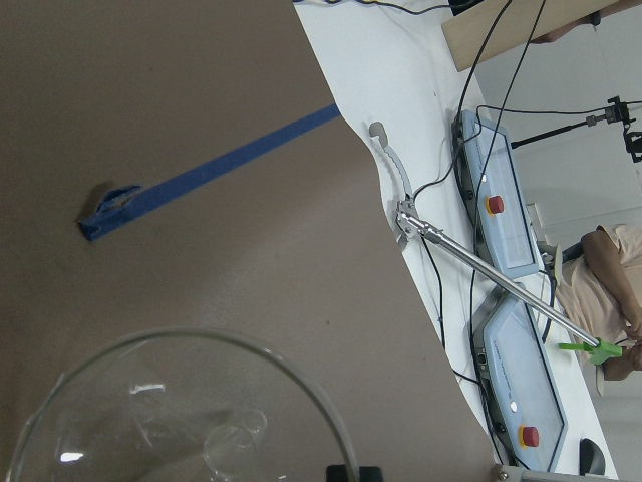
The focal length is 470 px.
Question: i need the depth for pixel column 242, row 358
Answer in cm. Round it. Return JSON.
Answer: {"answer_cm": 25}

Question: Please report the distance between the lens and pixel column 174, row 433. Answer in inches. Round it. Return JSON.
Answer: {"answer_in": 8}

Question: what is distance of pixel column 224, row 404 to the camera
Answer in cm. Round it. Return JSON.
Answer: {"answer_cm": 23}

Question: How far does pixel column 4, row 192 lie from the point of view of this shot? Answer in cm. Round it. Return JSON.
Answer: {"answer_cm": 18}

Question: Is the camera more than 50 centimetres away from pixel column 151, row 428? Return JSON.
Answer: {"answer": false}

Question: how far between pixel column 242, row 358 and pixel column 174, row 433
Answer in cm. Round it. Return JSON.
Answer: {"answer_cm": 5}

